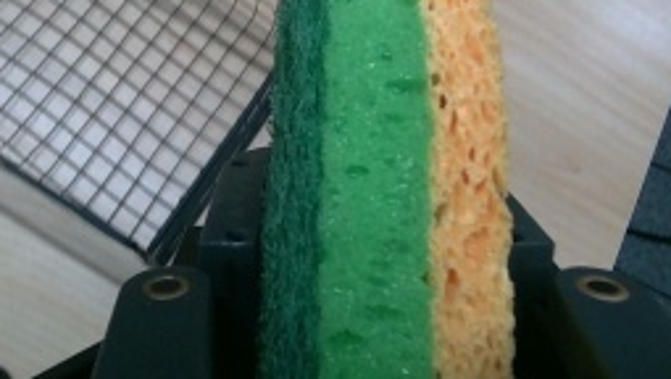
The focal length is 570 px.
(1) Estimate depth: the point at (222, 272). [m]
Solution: roughly 0.078 m
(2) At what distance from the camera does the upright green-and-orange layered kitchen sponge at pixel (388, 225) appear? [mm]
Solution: roughly 66 mm
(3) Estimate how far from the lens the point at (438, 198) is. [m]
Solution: roughly 0.067 m
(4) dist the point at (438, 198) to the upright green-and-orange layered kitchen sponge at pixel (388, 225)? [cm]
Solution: roughly 0.7 cm
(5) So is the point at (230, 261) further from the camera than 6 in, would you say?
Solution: no
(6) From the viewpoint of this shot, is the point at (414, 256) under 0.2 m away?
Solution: yes
